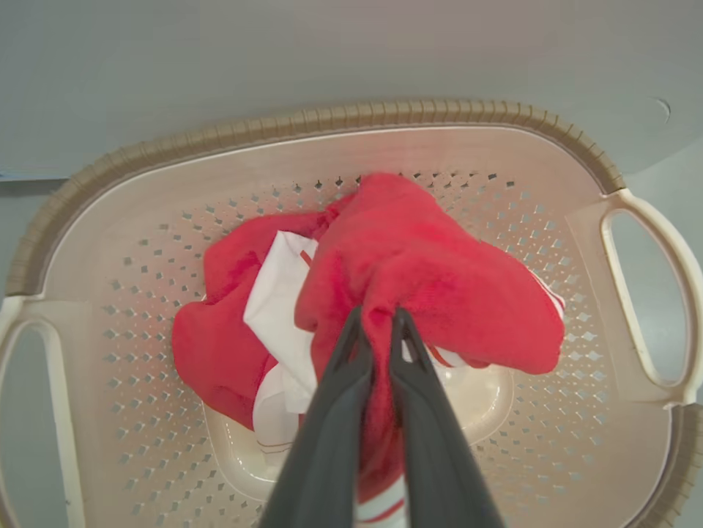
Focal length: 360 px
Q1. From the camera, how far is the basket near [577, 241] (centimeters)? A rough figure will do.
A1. 19 centimeters, roughly.

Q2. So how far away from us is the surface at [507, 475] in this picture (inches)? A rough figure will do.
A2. The depth is 8 inches.

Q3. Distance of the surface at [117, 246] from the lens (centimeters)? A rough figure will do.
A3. 18 centimeters from the camera.

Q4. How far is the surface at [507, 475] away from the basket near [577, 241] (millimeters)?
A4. Approximately 148 millimeters.

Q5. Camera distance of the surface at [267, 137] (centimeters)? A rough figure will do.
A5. Looks like 17 centimeters.

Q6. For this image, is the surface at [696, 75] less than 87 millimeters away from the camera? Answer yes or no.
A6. no

